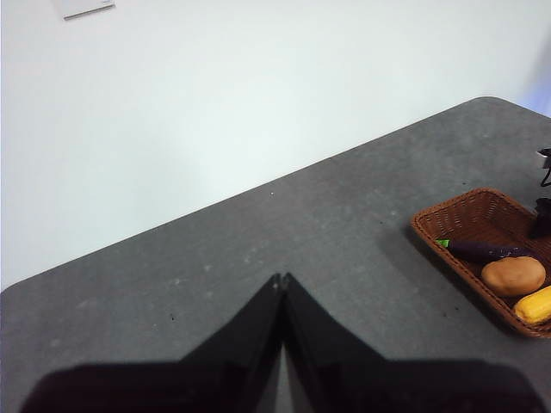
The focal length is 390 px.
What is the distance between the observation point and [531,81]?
123.3 cm

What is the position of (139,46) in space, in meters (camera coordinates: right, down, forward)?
(-0.248, -0.282, 0.686)

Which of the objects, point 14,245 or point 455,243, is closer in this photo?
point 455,243

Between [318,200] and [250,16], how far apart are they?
1.360ft

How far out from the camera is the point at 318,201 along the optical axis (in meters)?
0.918

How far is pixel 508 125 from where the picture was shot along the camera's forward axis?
1.043 meters

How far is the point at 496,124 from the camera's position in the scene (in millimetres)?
1055

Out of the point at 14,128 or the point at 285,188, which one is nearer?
the point at 14,128

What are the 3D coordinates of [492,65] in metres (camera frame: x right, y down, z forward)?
(0.595, -0.402, 1.115)

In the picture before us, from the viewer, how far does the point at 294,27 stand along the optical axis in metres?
0.791

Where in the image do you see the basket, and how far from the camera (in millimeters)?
(469,210), 779 millimeters

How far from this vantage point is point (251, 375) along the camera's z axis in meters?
0.077

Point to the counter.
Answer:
[327, 223]

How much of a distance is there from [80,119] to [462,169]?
825mm

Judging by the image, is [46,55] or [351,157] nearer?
[46,55]

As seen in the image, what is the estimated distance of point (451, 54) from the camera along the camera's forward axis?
1.024 metres

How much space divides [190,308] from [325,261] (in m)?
0.271

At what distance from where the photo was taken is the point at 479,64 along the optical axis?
42.83 inches

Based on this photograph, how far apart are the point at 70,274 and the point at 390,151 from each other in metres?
0.820
